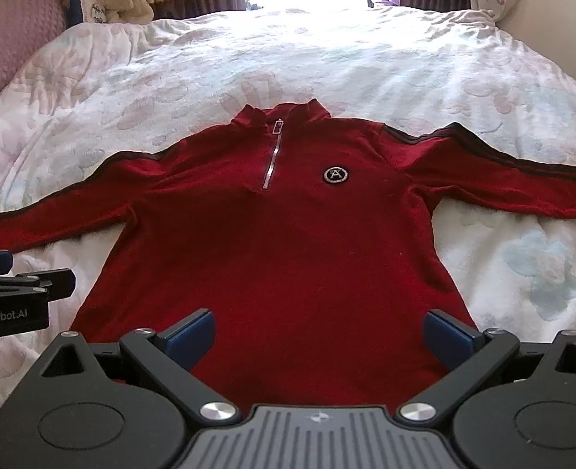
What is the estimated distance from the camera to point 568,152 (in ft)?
1.547

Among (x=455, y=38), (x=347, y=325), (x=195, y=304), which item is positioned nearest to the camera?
(x=347, y=325)

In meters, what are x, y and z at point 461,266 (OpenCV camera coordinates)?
(0.192, 0.036, 0.344)

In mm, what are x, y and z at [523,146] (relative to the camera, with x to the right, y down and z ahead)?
(434, -164, 506)

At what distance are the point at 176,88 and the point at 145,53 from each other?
0.550 meters

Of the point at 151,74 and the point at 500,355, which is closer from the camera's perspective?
the point at 500,355

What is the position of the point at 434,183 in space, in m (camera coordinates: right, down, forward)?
(0.201, -0.071, 0.436)

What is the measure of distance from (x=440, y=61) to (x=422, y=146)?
0.540 m

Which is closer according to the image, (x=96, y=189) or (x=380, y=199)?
(x=380, y=199)

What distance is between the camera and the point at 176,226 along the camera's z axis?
44.8 centimetres

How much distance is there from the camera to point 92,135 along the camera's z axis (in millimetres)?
675

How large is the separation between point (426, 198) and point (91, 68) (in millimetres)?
1203

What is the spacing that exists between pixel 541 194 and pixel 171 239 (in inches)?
21.76

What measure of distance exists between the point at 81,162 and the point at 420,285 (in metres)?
0.658

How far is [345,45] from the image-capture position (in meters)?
0.898

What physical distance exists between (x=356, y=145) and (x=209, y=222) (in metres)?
0.259

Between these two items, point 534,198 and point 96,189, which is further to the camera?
point 96,189

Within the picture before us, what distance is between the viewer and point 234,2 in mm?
1652

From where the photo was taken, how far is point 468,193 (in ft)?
1.340

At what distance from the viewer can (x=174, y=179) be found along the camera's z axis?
1.686 ft

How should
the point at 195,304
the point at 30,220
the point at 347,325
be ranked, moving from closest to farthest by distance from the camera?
the point at 347,325 < the point at 195,304 < the point at 30,220

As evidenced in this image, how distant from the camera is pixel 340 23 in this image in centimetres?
113.4

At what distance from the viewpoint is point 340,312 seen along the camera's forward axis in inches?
13.19
